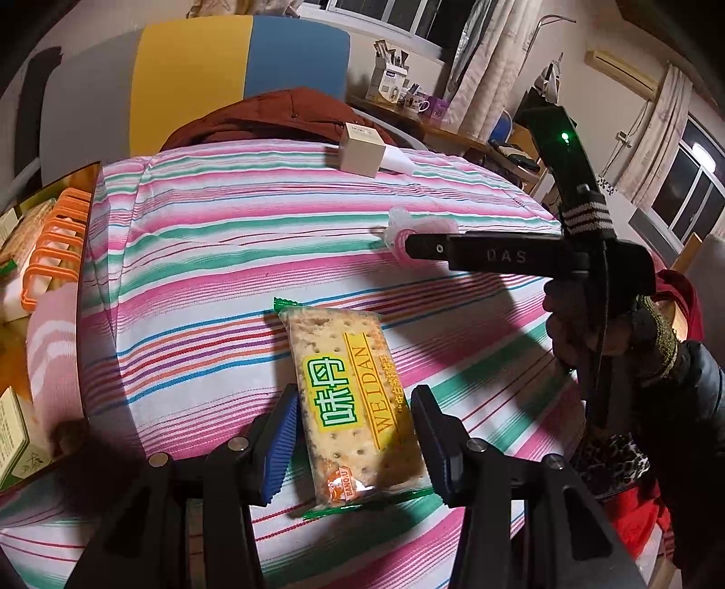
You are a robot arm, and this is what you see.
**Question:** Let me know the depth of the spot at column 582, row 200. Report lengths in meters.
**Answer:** approximately 0.097 m

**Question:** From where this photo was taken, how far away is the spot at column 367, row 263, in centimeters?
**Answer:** approximately 21.0 cm

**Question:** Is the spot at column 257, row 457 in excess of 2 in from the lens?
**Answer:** yes

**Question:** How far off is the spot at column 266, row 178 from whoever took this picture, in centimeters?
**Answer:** approximately 27.1 cm

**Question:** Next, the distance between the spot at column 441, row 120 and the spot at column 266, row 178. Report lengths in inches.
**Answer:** approximately 53.1 in

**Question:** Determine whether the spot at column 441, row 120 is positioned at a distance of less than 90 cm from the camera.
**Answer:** no

